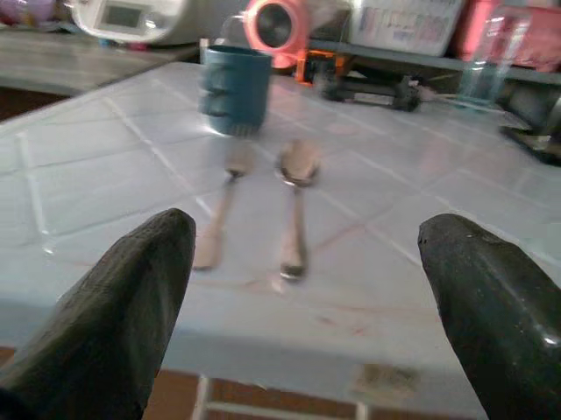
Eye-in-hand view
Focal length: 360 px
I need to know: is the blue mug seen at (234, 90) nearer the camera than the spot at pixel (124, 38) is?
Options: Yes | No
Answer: Yes
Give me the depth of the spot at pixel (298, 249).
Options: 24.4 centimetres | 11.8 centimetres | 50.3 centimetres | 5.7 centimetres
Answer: 24.4 centimetres
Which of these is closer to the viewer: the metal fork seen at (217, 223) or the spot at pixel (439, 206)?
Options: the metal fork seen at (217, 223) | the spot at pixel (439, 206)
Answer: the metal fork seen at (217, 223)
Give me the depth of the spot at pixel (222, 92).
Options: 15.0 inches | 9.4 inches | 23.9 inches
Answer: 15.0 inches
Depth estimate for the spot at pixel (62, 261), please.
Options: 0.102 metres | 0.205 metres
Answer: 0.205 metres
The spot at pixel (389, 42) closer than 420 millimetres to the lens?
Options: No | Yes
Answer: No
